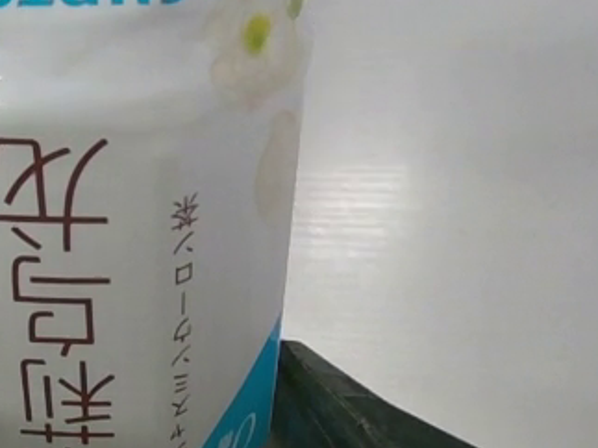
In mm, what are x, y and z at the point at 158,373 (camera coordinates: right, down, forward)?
(-17, 19, 98)

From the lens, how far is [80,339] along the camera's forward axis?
0.09 m

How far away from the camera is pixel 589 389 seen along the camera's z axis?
16.78 inches

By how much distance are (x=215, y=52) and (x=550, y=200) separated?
373mm

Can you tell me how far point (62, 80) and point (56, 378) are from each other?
0.04 metres

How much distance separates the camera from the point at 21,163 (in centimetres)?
8.1

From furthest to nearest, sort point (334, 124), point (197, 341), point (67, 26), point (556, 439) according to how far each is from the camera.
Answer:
1. point (334, 124)
2. point (556, 439)
3. point (197, 341)
4. point (67, 26)

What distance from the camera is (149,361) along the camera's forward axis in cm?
9.7

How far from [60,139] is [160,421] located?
0.136 ft

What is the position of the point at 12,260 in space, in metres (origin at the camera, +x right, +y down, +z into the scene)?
(-0.033, 0.004, 0.087)

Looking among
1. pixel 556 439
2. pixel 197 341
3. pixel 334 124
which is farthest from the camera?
pixel 334 124

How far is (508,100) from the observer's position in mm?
439

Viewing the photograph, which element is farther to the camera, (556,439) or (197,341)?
(556,439)

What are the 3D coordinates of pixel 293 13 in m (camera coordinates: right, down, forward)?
(-0.001, -0.023, 0.092)

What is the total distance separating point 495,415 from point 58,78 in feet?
1.28

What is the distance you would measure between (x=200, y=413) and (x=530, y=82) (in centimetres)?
36.7

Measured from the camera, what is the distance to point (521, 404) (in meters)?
0.43

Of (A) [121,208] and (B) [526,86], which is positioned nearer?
(A) [121,208]

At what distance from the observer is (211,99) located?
0.277ft

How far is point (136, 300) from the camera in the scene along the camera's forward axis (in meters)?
0.09

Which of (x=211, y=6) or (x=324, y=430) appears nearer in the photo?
(x=211, y=6)

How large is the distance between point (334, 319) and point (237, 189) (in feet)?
1.19

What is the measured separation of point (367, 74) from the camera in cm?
45.4
